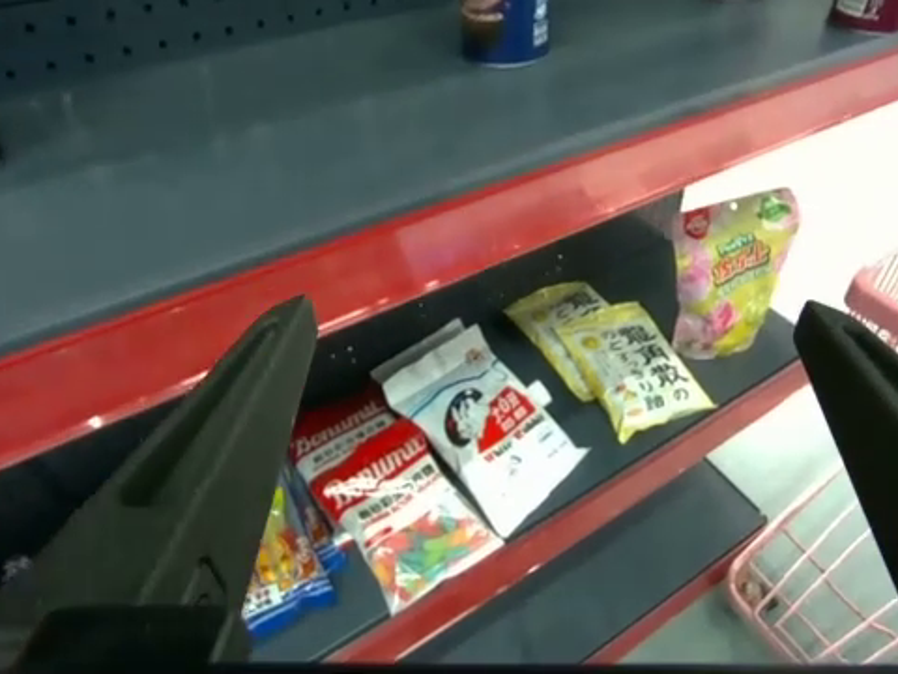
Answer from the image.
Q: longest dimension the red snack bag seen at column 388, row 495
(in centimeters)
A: Best guess, 16.1 cm.
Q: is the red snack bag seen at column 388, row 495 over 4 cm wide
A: Yep
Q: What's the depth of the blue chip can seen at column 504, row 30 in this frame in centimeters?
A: Estimated at 42.8 cm.
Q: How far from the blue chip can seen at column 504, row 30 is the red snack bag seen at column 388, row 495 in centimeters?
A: They're about 42.8 cm apart.
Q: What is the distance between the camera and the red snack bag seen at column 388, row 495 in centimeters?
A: 61.6 cm from the camera.
